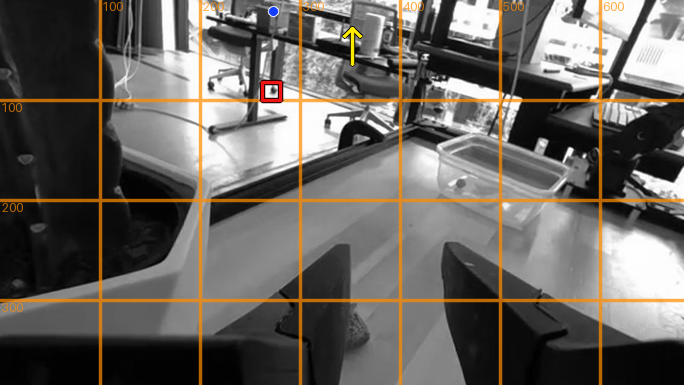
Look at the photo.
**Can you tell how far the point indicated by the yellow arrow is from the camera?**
2.61 m.

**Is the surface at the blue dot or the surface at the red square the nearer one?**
The surface at the blue dot.

